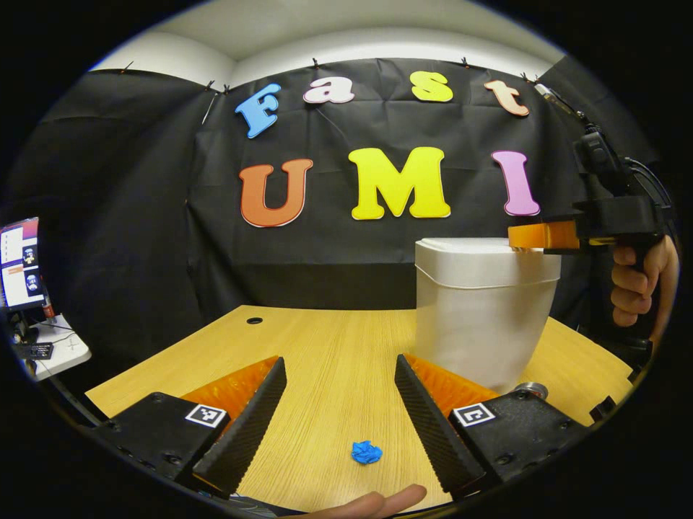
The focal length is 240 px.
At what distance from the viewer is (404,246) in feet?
2.61

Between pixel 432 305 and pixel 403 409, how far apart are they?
0.21 metres

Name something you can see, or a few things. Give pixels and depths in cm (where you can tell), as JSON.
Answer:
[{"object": "wooden desk", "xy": [334, 346], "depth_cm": 53.9}, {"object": "monitor", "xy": [18, 262]}, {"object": "white bin", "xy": [481, 324], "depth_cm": 25.3}, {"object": "small white table", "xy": [58, 350]}]

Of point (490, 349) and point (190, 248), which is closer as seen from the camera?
point (490, 349)

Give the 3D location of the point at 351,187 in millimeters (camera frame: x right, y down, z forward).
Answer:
(21, -317, 848)

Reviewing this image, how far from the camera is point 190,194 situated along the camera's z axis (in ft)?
2.73

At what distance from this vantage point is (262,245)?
2.831 ft

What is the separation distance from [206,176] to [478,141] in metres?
1.20

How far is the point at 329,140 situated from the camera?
857mm

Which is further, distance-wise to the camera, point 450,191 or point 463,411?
point 450,191

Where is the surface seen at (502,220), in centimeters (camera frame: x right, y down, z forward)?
(58.9, -17.0, 72.0)

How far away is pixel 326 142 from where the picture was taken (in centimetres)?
86.0

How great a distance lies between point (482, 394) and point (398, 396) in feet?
1.07

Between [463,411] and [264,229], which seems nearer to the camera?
[463,411]

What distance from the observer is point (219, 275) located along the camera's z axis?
88.7 cm

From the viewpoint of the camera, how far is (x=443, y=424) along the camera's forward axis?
2.47 inches

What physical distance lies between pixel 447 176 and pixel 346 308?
2.308ft

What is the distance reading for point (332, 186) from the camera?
2.815 ft
